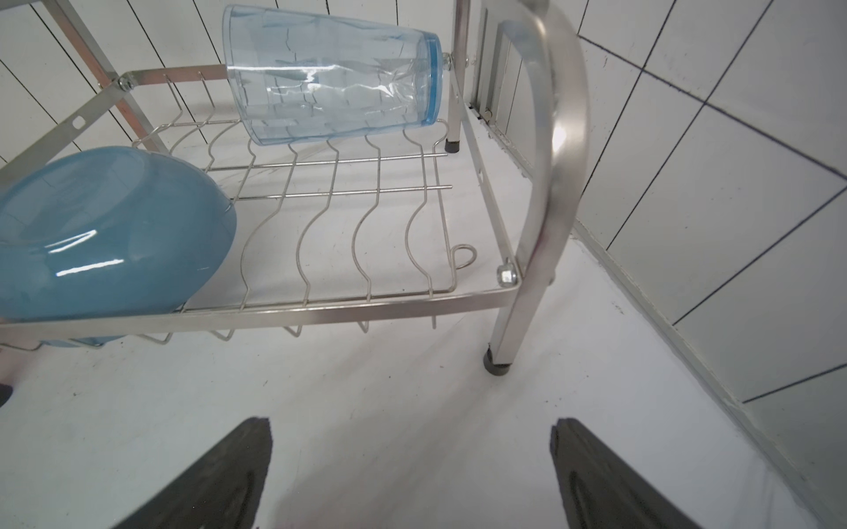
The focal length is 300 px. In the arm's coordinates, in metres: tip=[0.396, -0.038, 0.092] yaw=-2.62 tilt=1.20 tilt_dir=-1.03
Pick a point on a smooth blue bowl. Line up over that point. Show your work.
Smooth blue bowl: pixel (119, 221)
Going straight down, the gripper lands at: (420, 477)
Gap right in the picture ≈ -0.138 m
Gap up in the picture ≈ 0.078 m
Picture right, in the arm's axes = (cos(yaw), sin(yaw)) = (cos(-2.62), sin(-2.62)) = (-0.867, -0.498)
Picture up, in the arm's axes = (-sin(yaw), cos(yaw)) = (0.498, -0.867)
Move = gap right × picture right + gap up × picture up = -0.138 × (-0.867, -0.498) + 0.078 × (0.498, -0.867) = (0.158, 0.001) m
New position = tip + move = (0.396, -0.038) + (0.158, 0.001) = (0.554, -0.037) m
Length of the move = √(0.158² + 0.001²) = 0.158 m
Already lined up (within 0.02 m)? 0.158 ≥ 0.02, so no
